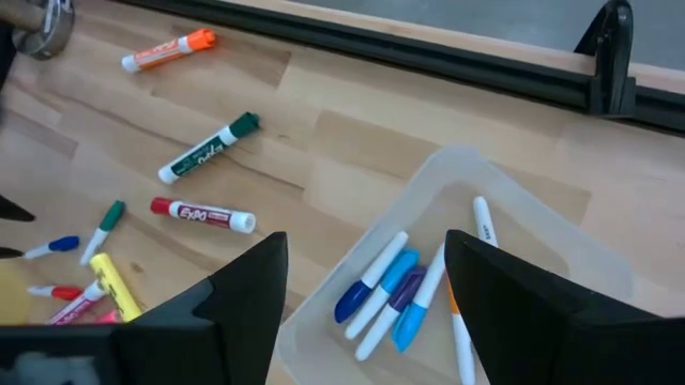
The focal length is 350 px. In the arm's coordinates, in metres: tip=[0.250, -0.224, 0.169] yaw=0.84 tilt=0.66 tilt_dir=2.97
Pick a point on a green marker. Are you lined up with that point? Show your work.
Green marker: at (209, 149)
Where the gripper would land, going straight down: (440, 254)
Offset right in the picture ≈ -0.209 m
Offset up in the picture ≈ 0.101 m
Picture right, in the arm's axes = (cos(yaw), sin(yaw)) = (cos(0.84), sin(0.84)) = (0.667, 0.745)
Picture up, in the arm's axes = (-sin(yaw), cos(yaw)) = (-0.745, 0.667)
Move = offset right · picture right + offset up · picture up = -0.209 · (0.667, 0.745) + 0.101 · (-0.745, 0.667) = (-0.215, -0.088) m
Target = tip + move = (0.250, -0.224) + (-0.215, -0.088) = (0.035, -0.312) m
Length of the move = √((-0.215)² + (-0.088)²) = 0.232 m
Lined up (within 0.02 m)? 0.232 ≥ 0.02, so no
